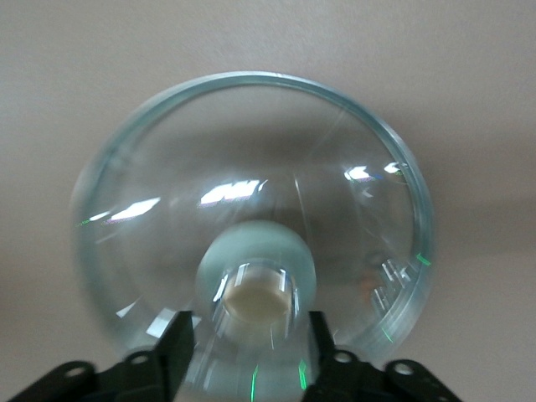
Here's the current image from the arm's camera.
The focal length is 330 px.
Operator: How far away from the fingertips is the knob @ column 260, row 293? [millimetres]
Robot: 17
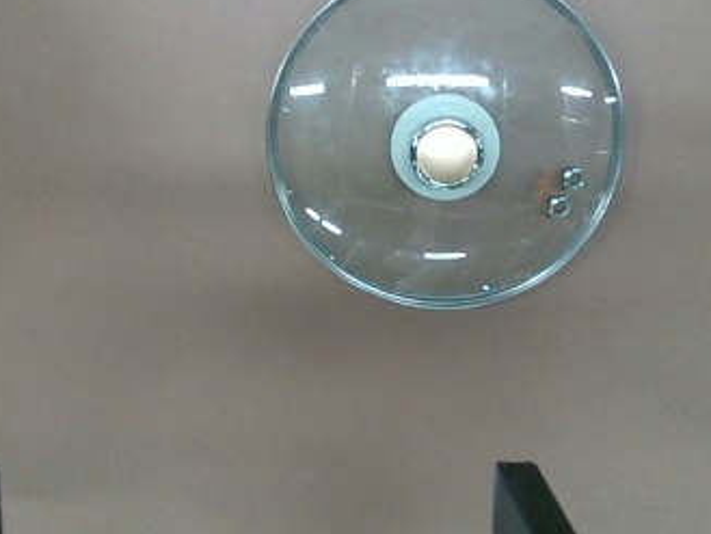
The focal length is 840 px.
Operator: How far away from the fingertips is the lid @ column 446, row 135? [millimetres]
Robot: 400
